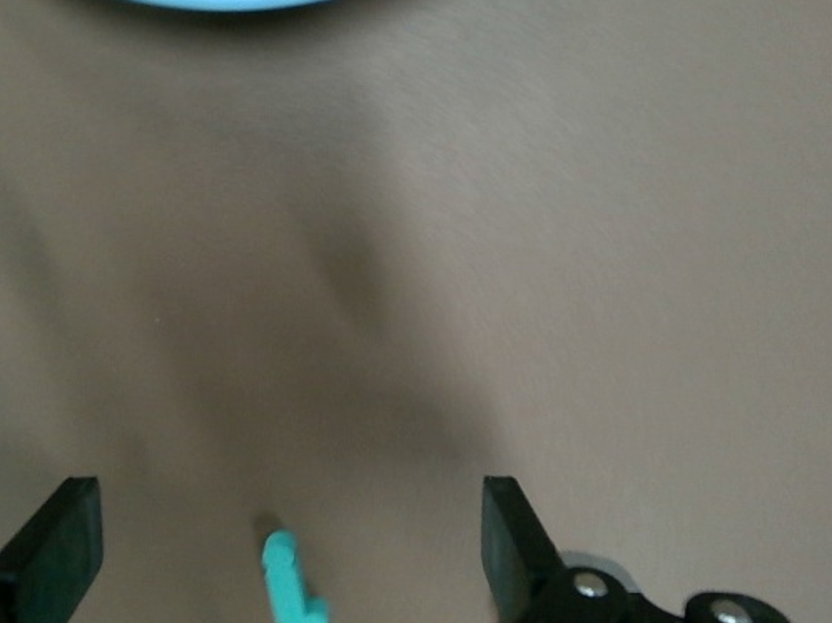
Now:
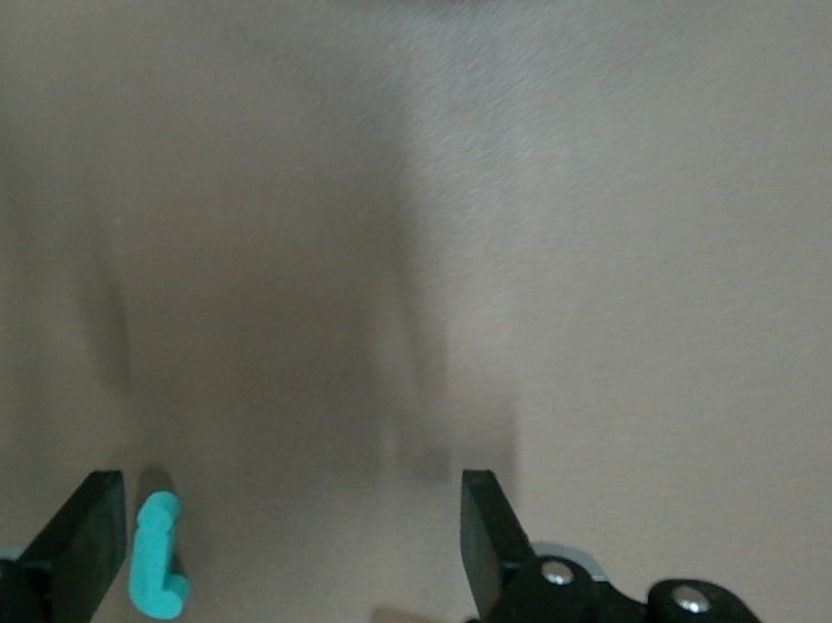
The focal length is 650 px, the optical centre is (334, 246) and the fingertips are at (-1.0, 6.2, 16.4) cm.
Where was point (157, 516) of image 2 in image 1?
[280, 554]
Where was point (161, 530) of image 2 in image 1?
[286, 564]
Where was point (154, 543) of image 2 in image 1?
[285, 577]
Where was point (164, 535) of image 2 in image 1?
[290, 567]
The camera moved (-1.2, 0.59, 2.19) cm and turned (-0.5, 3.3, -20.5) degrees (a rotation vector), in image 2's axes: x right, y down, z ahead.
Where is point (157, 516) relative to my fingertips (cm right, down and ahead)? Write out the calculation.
Match in image 1: (280, 554)
Lens distortion: small, but the shift is too small to rely on once the turn is undone
Depth by eye ≈ 17.1 cm
Right of the camera = (x - centre x) · depth / focal length = (157 - 334) · 17.1 / 650 = -4.7 cm
Down from the camera = (y - centre y) · depth / focal length = (516 - 246) · 17.1 / 650 = 7.1 cm
Offset = (right, down, depth) - fingertips = (-4.7, 7.1, 17.1) - (-1.0, 6.2, 16.4) = (-3.7, 0.9, 0.7) cm
Between the fingers? maybe
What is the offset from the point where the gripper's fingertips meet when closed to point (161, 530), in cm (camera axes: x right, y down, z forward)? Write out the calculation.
Match in image 1: (286, 564)
Lens distortion: small
Without the rotation = (286, 564) rotated by (0.5, -3.3, 20.5) degrees = (141, 517)
Parallax in x = 141 - 161 = -20 px
Pixels from centre = 141 - 334 = -193 px
Depth = (focal length · move right - pixels from centre · move ahead) / parallax = (650 · (-1.2) - (-193) · 2.19) / (-20) = (-780 - (-422.67)) / (-20) = -357.33 / (-20) = 17.9 cm
Right of the camera = (x - centre x) · depth / focal length = (161 - 334) · 17.9 / 650 = -4.8 cm
Down from the camera = (y - centre y) · depth / focal length = (530 - 246) · 17.9 / 650 = 7.8 cm
Offset = (right, down, depth) - fingertips = (-4.8, 7.8, 17.9) - (-1.0, 6.2, 16.4) = (-3.8, 1.6, 1.5) cm
Between the fingers? maybe
